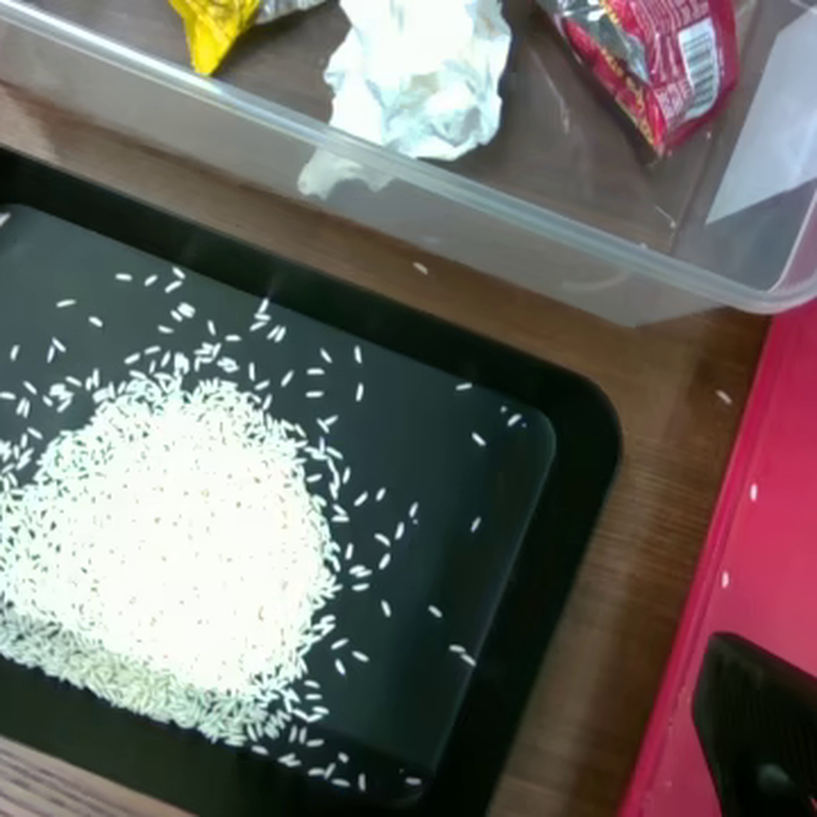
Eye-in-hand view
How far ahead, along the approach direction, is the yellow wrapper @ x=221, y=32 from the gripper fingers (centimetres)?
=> 24.9 cm forward.
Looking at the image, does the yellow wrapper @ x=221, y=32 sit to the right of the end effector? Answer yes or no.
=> no
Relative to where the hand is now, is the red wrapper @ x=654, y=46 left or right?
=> Right, judging by the image.
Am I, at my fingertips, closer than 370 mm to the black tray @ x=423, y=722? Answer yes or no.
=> yes
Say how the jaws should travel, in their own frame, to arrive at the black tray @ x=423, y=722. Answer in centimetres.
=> The TCP reaches the black tray @ x=423, y=722 after a tool-frame translation of 3.0 cm right, 16.1 cm down and 13.1 cm forward.
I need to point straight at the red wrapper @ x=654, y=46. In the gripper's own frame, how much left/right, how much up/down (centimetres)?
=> The gripper should go 10.7 cm right and 7.4 cm up.
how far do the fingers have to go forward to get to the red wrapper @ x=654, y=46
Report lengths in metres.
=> It's 0.212 m.
